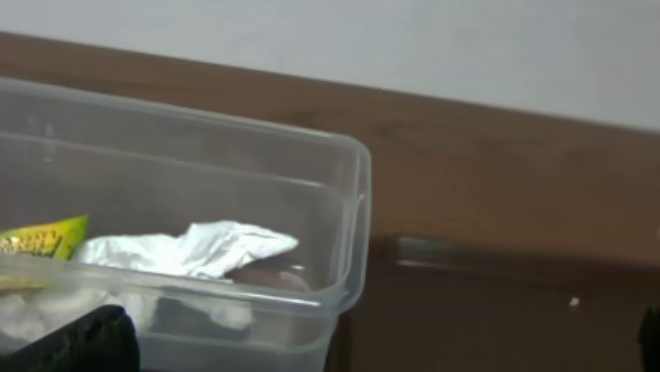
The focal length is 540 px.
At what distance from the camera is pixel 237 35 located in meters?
0.59

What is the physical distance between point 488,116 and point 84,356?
0.56m

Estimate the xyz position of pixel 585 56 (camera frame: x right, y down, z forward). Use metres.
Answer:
(0.293, -0.148, 0.576)

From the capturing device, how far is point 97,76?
557mm

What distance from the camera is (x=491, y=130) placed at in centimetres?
56.8

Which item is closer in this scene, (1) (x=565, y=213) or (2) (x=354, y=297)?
(2) (x=354, y=297)

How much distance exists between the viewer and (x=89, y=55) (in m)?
0.60

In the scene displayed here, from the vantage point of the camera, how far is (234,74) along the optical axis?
602 millimetres

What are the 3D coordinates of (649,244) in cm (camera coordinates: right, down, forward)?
(27.0, 5.0, 42.9)

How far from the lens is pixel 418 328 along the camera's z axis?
0.33 m

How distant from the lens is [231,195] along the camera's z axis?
13.38 inches

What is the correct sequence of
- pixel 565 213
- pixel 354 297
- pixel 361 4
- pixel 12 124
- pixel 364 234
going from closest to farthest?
pixel 354 297 → pixel 364 234 → pixel 12 124 → pixel 565 213 → pixel 361 4

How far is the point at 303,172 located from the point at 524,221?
21.6 cm

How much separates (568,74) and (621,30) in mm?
74

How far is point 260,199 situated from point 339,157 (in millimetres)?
63

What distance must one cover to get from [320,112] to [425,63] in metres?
0.14

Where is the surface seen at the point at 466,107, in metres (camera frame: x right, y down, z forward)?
(0.161, -0.092, 0.609)

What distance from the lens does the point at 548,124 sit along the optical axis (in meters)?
0.60

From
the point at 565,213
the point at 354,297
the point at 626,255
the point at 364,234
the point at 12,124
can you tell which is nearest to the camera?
the point at 354,297

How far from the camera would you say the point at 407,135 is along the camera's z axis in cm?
53.4

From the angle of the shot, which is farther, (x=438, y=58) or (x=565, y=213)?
(x=438, y=58)

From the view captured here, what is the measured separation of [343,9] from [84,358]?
1.740ft
